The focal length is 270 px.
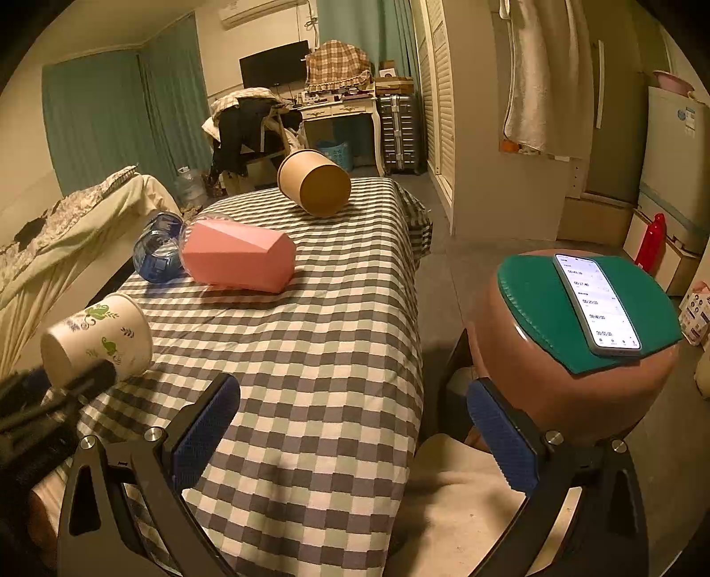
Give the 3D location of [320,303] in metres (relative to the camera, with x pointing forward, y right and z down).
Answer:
(0.214, -0.027, 0.004)

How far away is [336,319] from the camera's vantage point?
196mm

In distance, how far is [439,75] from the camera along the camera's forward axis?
1213 millimetres

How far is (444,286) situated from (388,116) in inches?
64.97

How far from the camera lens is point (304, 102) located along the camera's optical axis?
6.384ft

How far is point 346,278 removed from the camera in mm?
236

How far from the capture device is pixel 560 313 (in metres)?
0.229

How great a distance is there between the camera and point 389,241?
0.903 ft

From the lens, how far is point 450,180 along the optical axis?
1483 mm

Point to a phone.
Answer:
(594, 306)

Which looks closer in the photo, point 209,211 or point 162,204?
point 209,211

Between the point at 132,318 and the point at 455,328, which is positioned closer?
the point at 132,318

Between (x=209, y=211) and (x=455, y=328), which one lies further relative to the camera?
(x=455, y=328)

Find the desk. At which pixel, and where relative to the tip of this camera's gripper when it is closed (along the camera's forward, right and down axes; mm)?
(310, 333), offset (60, -32, -12)

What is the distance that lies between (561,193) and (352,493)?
1.497m

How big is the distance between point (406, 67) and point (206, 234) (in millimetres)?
2677

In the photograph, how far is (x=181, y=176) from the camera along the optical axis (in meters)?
2.203

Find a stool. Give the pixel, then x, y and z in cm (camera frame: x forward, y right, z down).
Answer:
(572, 391), at (17.4, 19.2, 8.2)

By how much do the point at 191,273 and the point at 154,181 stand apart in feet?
5.243

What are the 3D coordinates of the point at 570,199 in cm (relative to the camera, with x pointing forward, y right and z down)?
(101.9, 111.8, -51.1)
